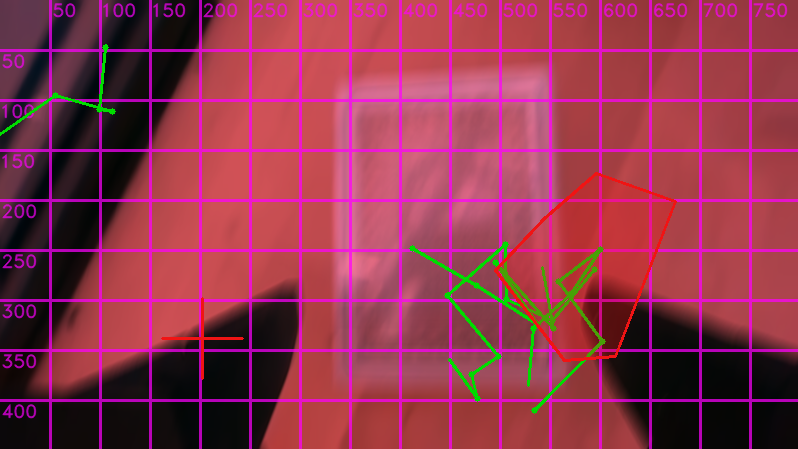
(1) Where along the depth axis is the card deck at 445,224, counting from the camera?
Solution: 4.6 inches
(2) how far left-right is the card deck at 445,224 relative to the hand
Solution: 0.1 inches to the right
